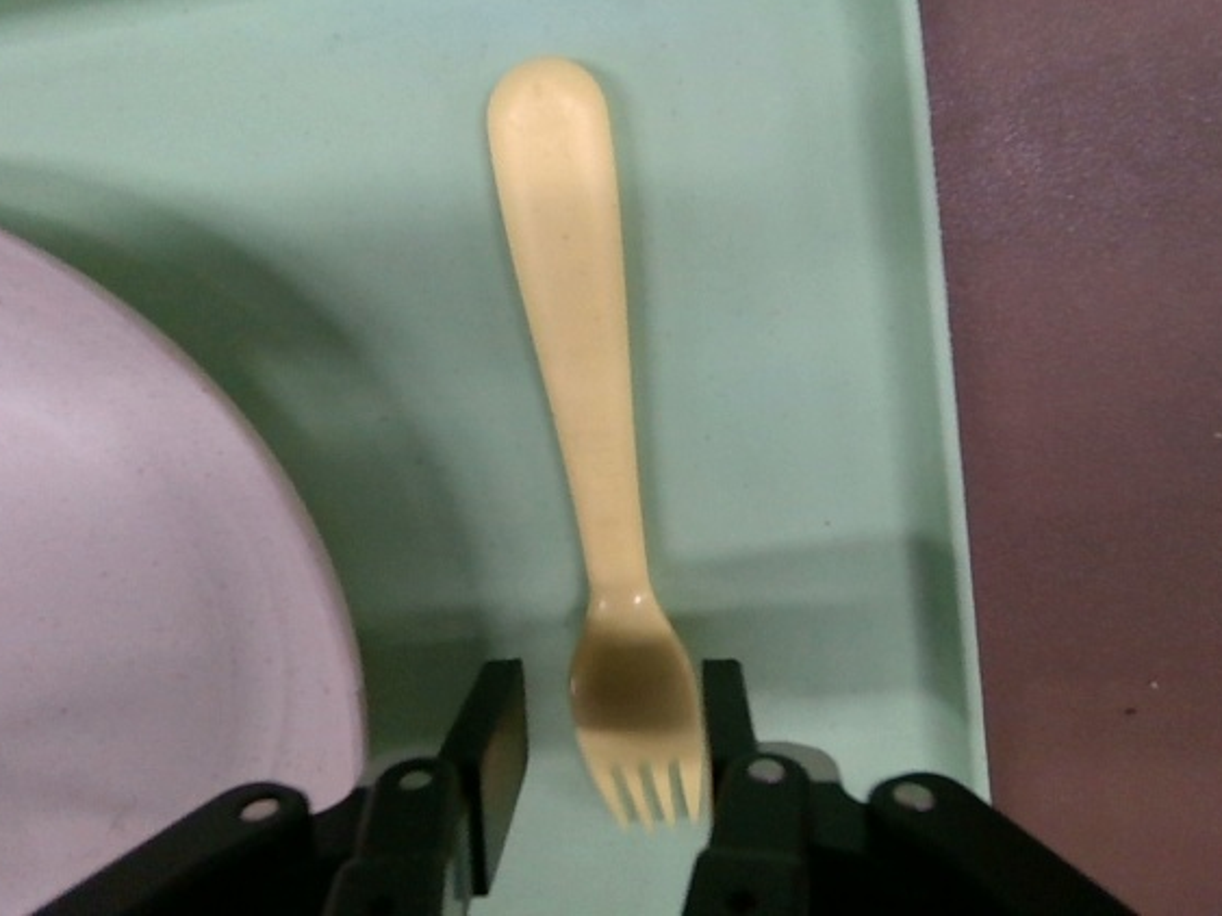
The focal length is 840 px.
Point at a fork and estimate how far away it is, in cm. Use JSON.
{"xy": [587, 439], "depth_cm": 15.2}
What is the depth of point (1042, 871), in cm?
9.4
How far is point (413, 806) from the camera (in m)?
0.11
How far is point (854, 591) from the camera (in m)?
0.17
